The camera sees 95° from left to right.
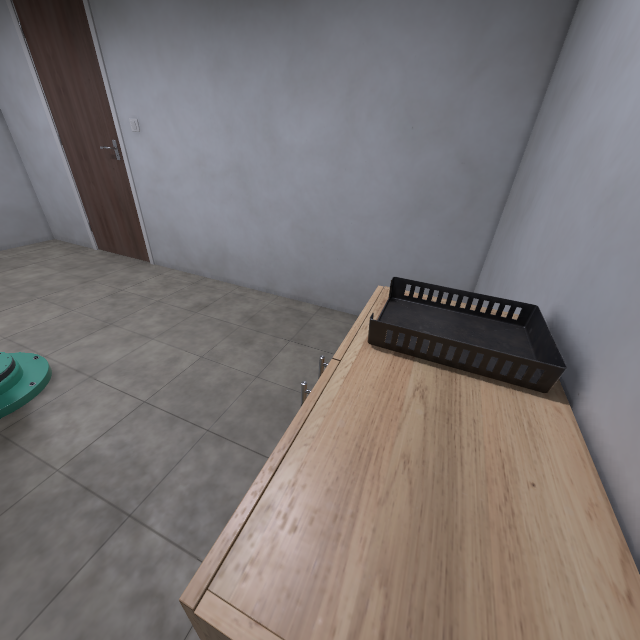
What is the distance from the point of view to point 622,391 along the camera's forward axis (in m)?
0.41

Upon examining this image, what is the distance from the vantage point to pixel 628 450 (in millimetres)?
370

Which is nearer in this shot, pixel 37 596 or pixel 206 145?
pixel 37 596

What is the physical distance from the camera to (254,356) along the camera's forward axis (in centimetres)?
183.3

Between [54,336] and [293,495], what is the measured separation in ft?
7.48

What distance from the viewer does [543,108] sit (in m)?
1.33

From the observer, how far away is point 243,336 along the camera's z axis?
200.9 centimetres

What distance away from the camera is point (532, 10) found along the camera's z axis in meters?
1.27

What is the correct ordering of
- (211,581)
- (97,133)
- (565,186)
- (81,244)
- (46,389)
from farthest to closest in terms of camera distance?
1. (81,244)
2. (97,133)
3. (46,389)
4. (565,186)
5. (211,581)

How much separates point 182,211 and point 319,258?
1.31 m

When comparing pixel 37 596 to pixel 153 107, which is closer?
pixel 37 596

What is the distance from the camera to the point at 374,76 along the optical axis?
5.233 feet

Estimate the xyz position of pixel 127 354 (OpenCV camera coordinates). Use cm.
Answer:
(-116.7, 20.9, 178.3)

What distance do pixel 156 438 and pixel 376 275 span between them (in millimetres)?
1632

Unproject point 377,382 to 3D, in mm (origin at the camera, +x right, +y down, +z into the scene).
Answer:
(104, 114, 534)

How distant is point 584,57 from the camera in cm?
95.1

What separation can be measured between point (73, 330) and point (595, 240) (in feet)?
8.53

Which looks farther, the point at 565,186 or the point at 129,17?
the point at 129,17

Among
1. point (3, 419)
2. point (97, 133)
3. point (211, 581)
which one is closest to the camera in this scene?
point (211, 581)

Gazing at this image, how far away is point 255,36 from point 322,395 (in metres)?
2.21

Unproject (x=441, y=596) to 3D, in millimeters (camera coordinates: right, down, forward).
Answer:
(117, 267, 284)

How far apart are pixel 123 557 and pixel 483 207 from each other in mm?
2221

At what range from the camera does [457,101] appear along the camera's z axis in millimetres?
1509
